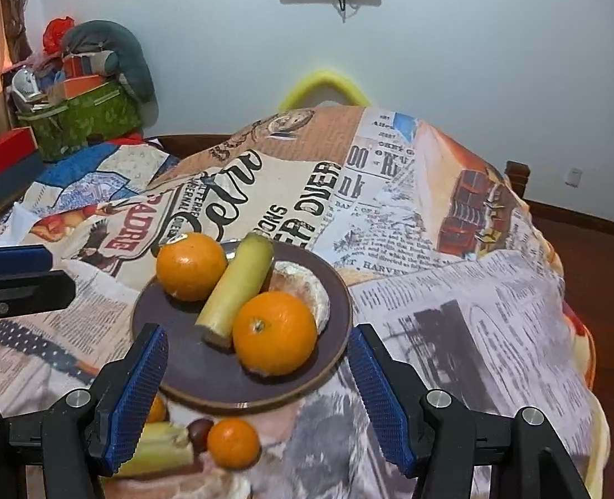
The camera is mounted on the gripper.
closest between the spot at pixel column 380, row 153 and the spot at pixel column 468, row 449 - The spot at pixel column 468, row 449
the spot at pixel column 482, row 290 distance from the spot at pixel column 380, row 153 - 0.320 metres
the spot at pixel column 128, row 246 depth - 0.372 metres
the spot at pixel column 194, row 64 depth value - 1.406 metres
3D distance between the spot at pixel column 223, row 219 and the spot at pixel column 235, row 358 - 0.227 metres
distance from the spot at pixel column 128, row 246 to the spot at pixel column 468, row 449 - 0.400 metres
